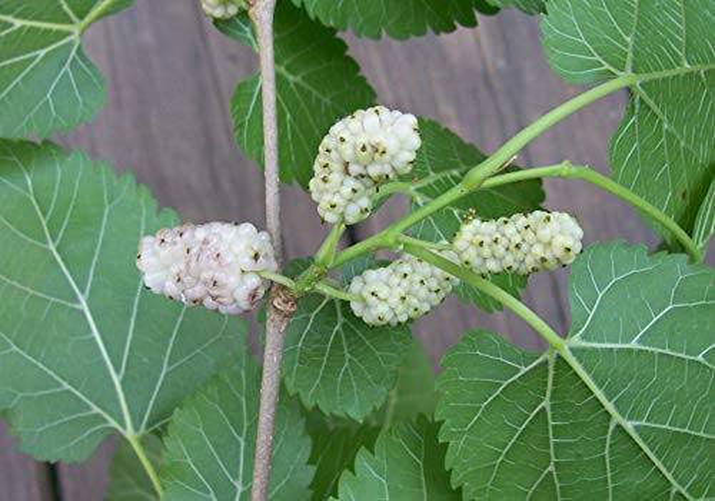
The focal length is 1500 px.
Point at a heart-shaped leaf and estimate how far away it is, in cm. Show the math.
Location: (341, 358)
Endpoints: (289, 327), (391, 388)
Span in the image = √((391 - 289)² + (388 - 327)²) = 119 px
Real span ≈ 2.3 cm
Distance = focal length · real span / span in the image = 1500 · 2.3 / 119 = 29.0 cm
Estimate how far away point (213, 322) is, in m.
0.32
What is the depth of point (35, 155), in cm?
30.9
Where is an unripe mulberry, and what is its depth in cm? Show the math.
Location: (208, 265)
Endpoints: (137, 259), (275, 269)
Span in the image = √((275 - 137)² + (269 - 259)²) = 138 px
Real span ≈ 2.3 cm
Distance = focal length · real span / span in the image = 1500 · 2.3 / 138 = 25.0 cm
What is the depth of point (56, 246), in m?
0.31
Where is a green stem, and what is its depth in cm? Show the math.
Location: (498, 162)
Endpoints: (332, 265), (701, 65)
Span in the image = √((701 - 332)² + (265 - 65)²) = 420 px
Real span ≈ 6.9 cm
Distance = focal length · real span / span in the image = 1500 · 6.9 / 420 = 24.6 cm
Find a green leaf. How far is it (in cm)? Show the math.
Location: (485, 202)
Endpoints: (425, 119), (514, 295)
Span in the image = √((514 - 425)² + (295 - 119)²) = 197 px
Real span ≈ 4.1 cm
Distance = focal length · real span / span in the image = 1500 · 4.1 / 197 = 31.2 cm
